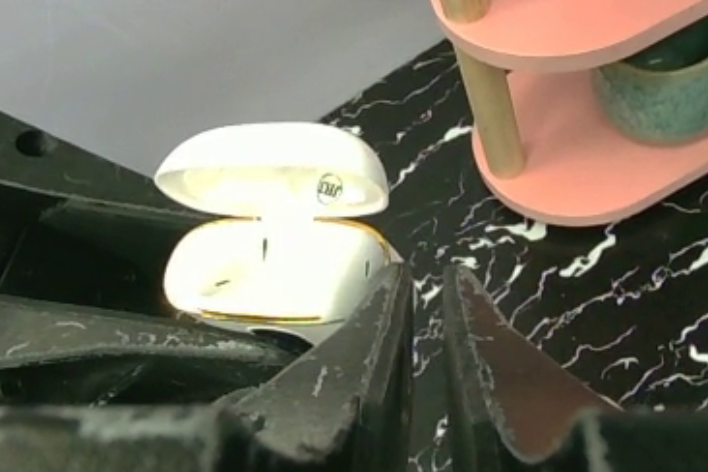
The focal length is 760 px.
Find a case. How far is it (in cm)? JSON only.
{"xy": [271, 262], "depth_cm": 15.9}
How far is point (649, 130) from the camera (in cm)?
56.6
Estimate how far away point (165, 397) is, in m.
0.18
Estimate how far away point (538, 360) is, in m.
0.10
